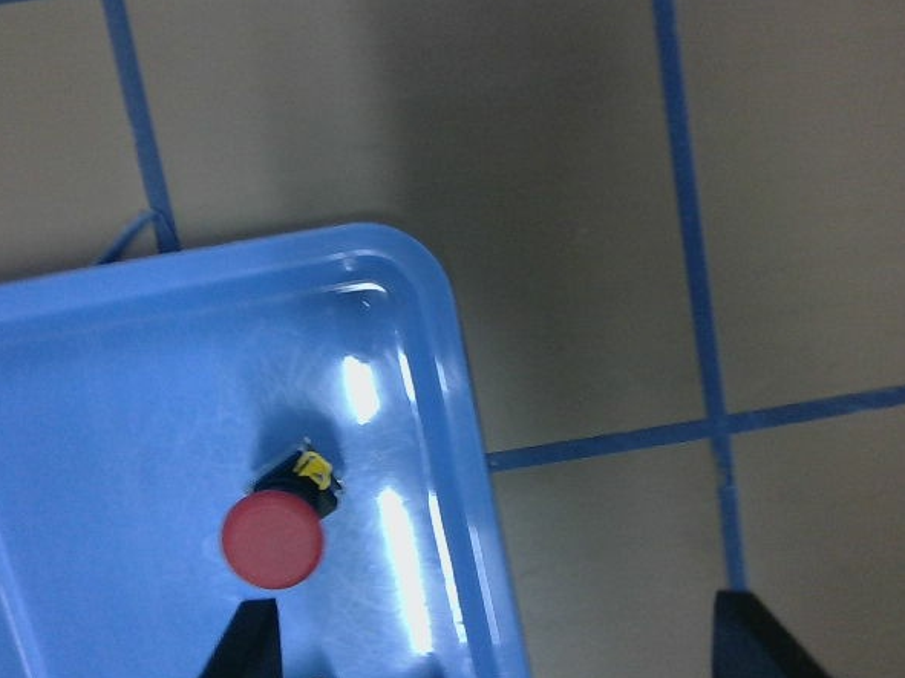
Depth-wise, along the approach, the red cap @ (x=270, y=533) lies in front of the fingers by 0.107 m.
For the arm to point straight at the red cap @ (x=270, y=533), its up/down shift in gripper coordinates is 0.022 m down.
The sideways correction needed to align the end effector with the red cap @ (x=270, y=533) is 0.076 m left.
